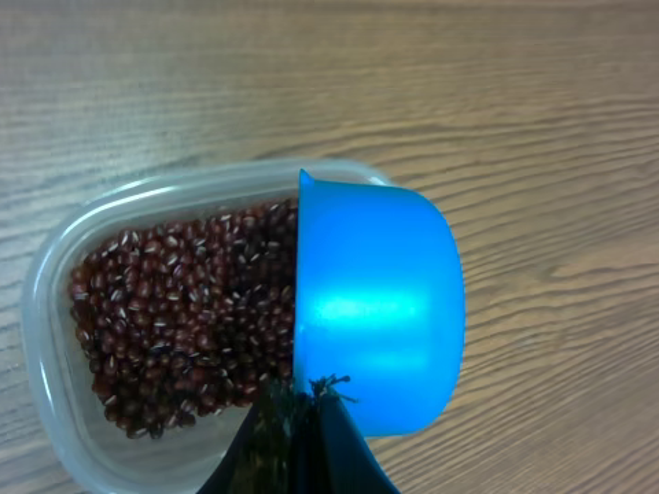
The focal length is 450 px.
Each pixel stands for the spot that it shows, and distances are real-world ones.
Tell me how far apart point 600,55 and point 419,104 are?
0.661 ft

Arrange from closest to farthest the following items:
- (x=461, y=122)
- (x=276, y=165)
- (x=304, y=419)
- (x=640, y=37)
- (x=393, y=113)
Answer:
(x=304, y=419), (x=276, y=165), (x=393, y=113), (x=461, y=122), (x=640, y=37)

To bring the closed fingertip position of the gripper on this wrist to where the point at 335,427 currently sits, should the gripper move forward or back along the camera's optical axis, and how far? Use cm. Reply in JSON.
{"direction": "back", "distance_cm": 2.4}

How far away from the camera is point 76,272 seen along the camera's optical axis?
0.168 meters

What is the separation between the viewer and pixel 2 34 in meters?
0.200

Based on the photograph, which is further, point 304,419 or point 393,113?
point 393,113

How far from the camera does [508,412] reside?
1.047 feet

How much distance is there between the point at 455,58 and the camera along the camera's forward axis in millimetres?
316

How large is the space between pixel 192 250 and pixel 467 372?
0.206 meters

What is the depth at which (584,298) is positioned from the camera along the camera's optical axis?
359 mm

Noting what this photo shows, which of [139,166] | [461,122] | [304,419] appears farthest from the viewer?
[461,122]

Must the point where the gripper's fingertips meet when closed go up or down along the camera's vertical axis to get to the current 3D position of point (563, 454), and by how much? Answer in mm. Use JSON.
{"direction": "down", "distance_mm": 122}

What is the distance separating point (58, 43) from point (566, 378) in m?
0.395

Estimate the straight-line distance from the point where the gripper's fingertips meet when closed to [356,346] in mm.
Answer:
19

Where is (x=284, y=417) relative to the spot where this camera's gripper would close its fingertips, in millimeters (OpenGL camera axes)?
(-3, 6, 21)

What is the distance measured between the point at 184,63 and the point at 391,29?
0.460 ft

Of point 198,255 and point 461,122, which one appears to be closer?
point 198,255

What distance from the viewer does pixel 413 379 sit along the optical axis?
110 millimetres

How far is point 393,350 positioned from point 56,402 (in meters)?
0.112

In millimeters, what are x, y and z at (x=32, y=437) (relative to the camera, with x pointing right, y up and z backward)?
(-136, -87, -197)

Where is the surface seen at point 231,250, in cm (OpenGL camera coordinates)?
(-4.6, -0.2, -20.7)

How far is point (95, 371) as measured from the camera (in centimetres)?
17.6

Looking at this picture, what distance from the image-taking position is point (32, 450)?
7.73 inches

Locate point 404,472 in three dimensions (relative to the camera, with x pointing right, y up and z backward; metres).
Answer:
(0.046, -0.141, -0.280)

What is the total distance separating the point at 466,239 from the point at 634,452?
24.3 centimetres

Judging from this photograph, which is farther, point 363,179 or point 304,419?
point 363,179

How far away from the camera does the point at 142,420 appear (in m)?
0.181
